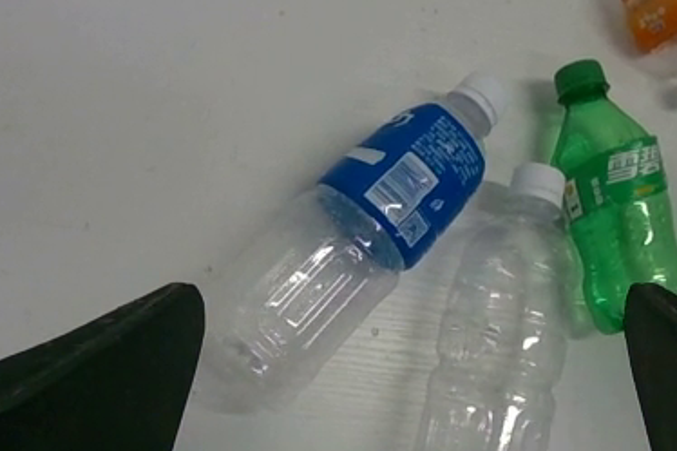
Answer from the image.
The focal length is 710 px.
[INFO] the blue-labelled bottle at [283, 305] width: 7cm
[INFO] the blue-labelled bottle at [283, 305] span: 22cm
